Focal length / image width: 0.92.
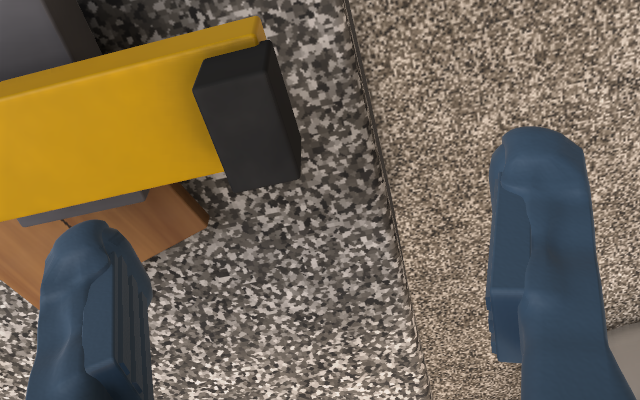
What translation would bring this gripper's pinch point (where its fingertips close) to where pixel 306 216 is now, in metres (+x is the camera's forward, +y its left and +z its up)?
(0.299, 0.007, -0.008)

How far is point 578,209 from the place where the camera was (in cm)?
9.4

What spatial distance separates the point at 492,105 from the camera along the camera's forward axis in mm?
1232

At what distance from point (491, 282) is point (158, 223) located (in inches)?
13.76

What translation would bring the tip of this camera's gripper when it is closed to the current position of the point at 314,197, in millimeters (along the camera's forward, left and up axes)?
(290, 2, 5)

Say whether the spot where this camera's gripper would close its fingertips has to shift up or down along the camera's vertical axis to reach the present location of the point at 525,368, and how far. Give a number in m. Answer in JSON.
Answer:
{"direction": "down", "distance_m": 0.018}

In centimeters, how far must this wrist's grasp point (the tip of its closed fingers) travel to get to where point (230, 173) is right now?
12.6

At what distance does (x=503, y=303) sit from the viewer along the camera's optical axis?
84 mm

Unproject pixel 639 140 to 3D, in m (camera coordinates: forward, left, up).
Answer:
(1.283, -0.692, 0.129)

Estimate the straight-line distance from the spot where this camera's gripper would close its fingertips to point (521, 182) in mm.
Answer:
44

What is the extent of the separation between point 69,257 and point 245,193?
299 mm

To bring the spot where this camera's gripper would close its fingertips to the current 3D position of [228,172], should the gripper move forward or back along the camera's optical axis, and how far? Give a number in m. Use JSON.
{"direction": "forward", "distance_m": 0.120}

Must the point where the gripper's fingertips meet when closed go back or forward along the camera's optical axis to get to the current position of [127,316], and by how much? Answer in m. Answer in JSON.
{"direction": "back", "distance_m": 0.018}

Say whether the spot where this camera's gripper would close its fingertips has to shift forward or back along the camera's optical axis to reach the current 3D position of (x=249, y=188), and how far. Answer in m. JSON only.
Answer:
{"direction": "forward", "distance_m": 0.124}

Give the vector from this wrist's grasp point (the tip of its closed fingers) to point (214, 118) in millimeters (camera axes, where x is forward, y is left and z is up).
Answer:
(105, 38, 35)

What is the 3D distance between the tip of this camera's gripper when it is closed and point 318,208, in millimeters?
295

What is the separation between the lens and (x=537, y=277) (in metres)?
0.083

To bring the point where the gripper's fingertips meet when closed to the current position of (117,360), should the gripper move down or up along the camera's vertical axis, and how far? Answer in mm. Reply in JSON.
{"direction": "down", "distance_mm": 22}

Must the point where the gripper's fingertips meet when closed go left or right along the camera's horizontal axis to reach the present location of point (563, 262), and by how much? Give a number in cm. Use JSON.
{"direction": "right", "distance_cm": 3.8}
